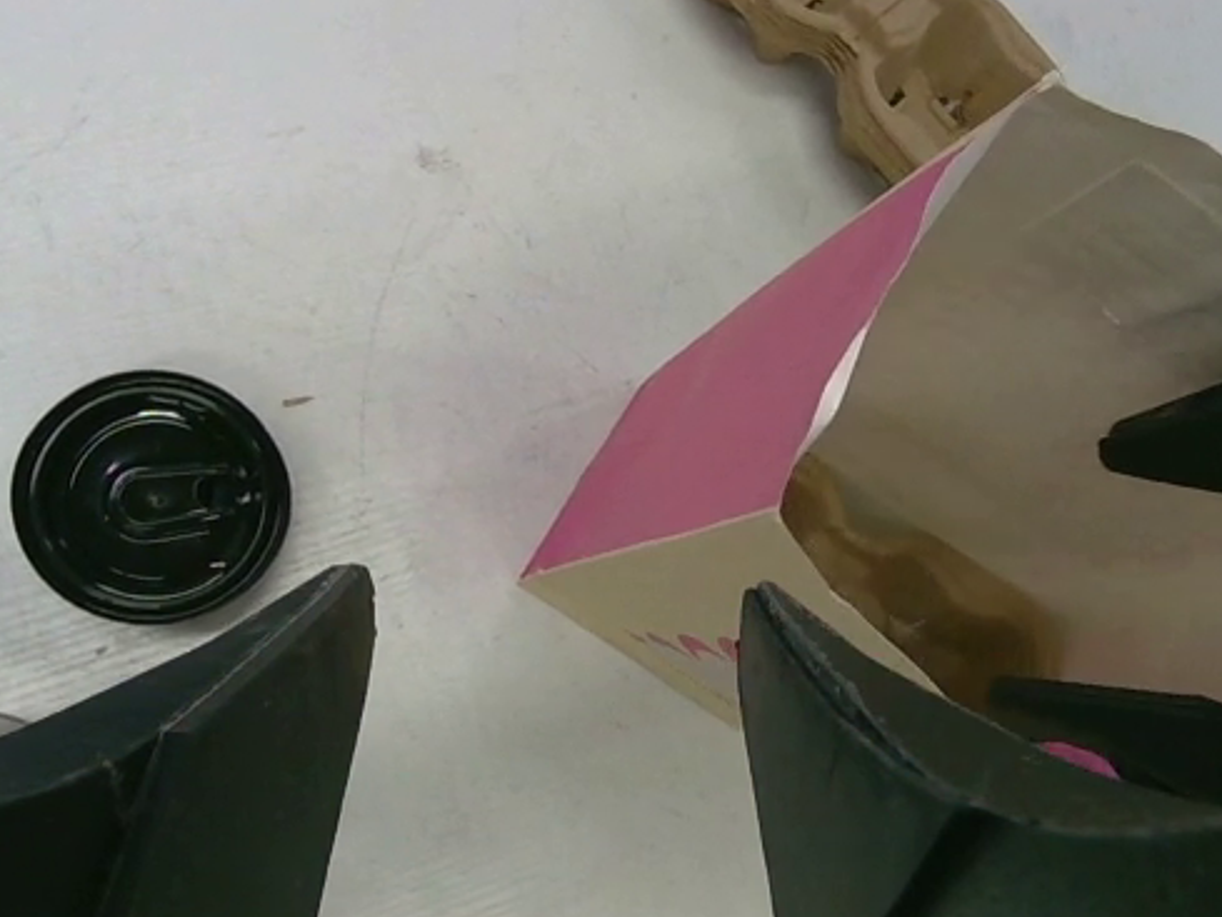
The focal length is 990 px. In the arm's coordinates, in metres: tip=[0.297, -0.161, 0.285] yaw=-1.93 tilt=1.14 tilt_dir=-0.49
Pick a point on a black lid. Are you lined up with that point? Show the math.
Black lid: at (148, 483)
Where the gripper would land if lowered straight down: (400, 673)
Offset right in the image ≈ -0.098 m
Offset up in the image ≈ 0.064 m
Image right, in the arm's axes = (cos(yaw), sin(yaw)) = (cos(-1.93), sin(-1.93)) = (-0.352, -0.936)
Image up, in the arm's axes = (-sin(yaw), cos(yaw)) = (0.936, -0.352)
Move = offset right × image right + offset up × image up = -0.098 × (-0.352, -0.936) + 0.064 × (0.936, -0.352) = (0.094, 0.069) m
New position = tip + move = (0.297, -0.161) + (0.094, 0.069) = (0.391, -0.092) m
Distance to move = √(0.094² + 0.069²) = 0.117 m
Lined up (within 0.02 m)? 0.117 ≥ 0.02, so no
